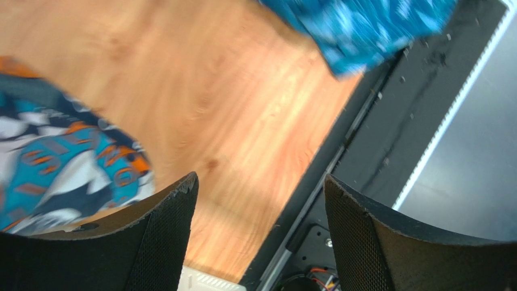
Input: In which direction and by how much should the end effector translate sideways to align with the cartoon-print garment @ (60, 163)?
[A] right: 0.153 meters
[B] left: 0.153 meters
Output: [B]
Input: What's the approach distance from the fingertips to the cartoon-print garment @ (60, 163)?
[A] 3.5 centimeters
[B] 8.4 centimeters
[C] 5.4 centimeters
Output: [A]
